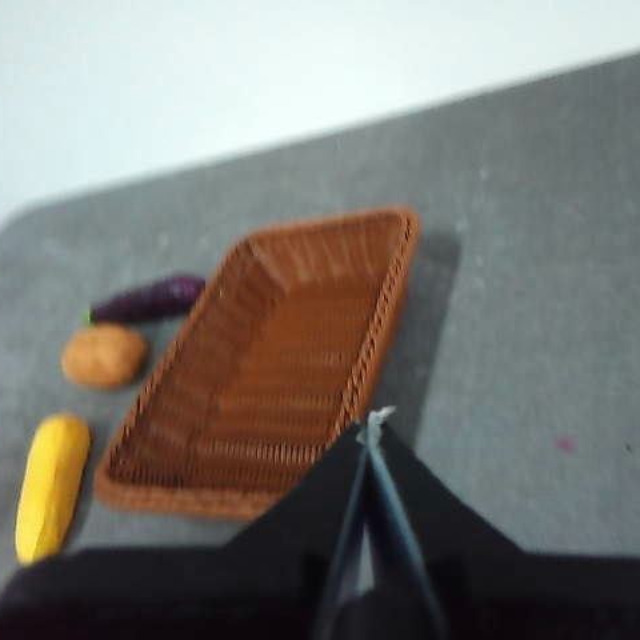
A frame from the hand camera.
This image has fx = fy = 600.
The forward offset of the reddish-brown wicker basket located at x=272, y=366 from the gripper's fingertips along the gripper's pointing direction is 0.353 m.
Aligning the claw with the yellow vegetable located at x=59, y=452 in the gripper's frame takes 0.256 m to the left and 0.207 m down.
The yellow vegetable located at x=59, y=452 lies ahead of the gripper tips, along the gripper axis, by 0.303 m.
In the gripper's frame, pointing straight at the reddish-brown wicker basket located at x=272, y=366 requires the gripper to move down.
